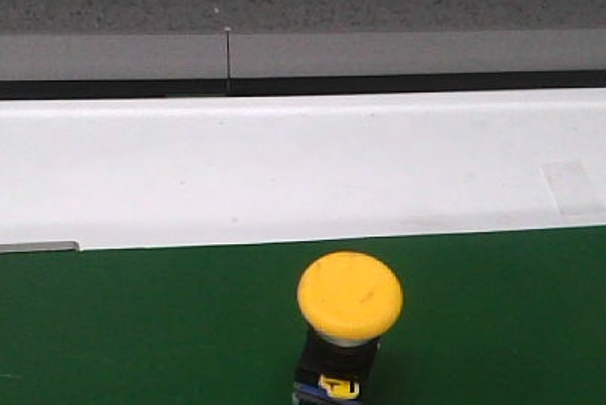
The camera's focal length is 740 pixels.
Suppose the lens faces north horizontally: is the green conveyor belt @ x=79, y=395 more to the west or east of the image centre?
a) east
b) west
b

Moving the green conveyor belt @ x=79, y=395 the least distance sideways to touch a side border, which border, left or right, would it touch?
a) right
b) left
b

